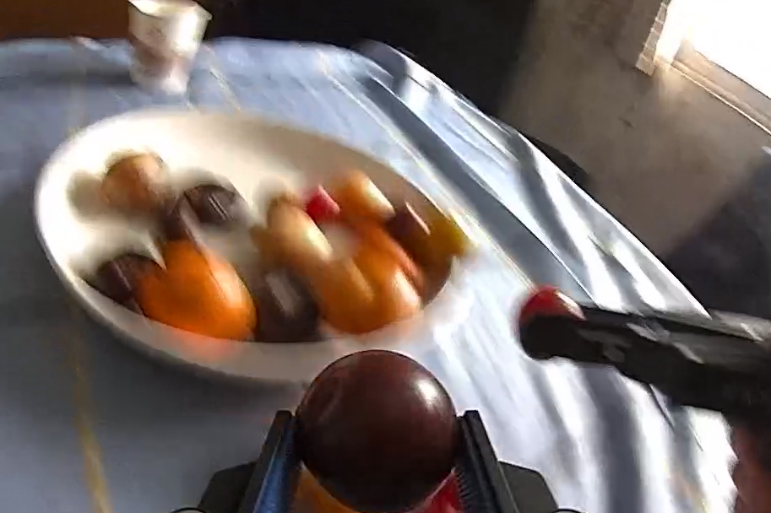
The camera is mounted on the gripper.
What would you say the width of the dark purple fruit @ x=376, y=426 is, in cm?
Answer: 3.8 cm
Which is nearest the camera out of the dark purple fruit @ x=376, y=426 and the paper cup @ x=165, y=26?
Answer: the dark purple fruit
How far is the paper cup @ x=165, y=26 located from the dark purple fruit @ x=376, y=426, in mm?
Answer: 456 mm
